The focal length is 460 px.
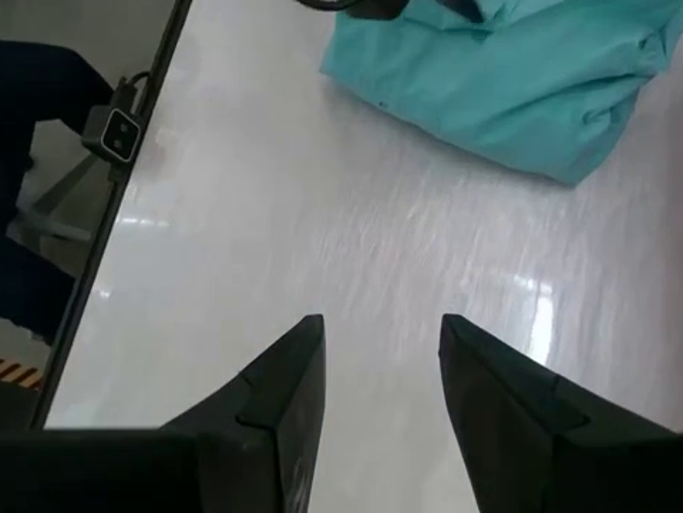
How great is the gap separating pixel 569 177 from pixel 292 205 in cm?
25.9

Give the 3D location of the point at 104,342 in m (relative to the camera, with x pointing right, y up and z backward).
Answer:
(-0.243, -0.088, -0.469)

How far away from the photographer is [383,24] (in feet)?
1.319

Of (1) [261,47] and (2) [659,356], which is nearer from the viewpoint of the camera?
(2) [659,356]

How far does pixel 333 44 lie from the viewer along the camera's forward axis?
435mm

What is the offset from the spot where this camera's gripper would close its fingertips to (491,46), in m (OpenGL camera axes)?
(0.109, 0.185, -0.256)

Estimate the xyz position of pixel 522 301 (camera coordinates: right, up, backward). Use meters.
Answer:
(0.160, -0.040, -0.407)

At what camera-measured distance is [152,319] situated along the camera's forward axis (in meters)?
0.466

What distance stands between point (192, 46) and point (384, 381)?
0.441 metres

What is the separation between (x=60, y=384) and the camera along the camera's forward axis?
0.465m

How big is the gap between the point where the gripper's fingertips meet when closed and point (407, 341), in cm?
31.6

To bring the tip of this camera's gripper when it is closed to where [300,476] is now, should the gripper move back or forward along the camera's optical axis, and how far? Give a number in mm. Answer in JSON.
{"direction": "back", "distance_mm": 32}

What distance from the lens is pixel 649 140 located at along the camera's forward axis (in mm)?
424

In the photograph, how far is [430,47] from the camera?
1.278ft

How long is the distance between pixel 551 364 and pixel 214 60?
479 mm

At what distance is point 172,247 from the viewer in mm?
483

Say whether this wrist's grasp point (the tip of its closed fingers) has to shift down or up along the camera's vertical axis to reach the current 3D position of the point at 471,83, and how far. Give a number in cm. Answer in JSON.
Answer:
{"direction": "up", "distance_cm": 16.1}

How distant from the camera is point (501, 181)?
1.438 feet

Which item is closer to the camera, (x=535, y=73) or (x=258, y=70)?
(x=535, y=73)

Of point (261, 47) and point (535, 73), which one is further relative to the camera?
point (261, 47)

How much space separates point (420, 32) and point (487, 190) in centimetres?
15.3

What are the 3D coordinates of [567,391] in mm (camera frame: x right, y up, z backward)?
(34, -20, -69)

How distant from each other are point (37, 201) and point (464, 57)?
1.644 meters

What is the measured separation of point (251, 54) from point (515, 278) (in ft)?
1.242

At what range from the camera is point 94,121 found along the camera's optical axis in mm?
481
